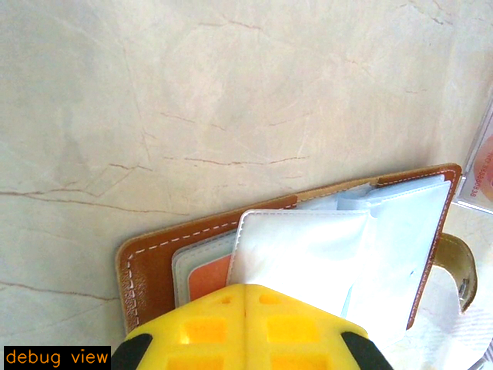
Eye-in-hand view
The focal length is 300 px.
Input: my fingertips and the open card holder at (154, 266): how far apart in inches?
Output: Roughly 1.3 inches.
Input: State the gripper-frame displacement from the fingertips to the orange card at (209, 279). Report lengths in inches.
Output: Left by 0.4 inches, up by 0.5 inches, back by 0.2 inches.
